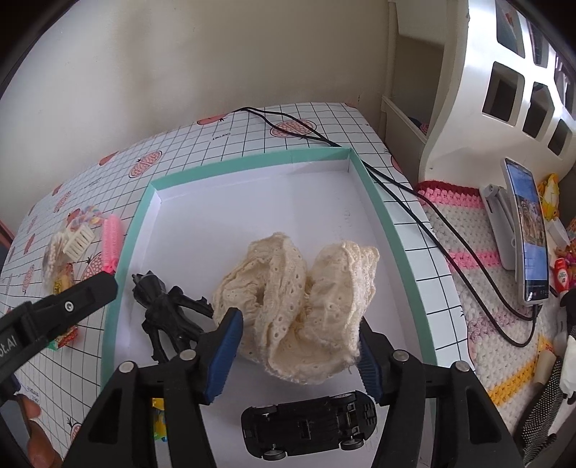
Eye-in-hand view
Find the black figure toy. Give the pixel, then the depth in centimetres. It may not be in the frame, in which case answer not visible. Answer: (166, 313), 13 cm
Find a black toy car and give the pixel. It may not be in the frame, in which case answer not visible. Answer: (310, 425)
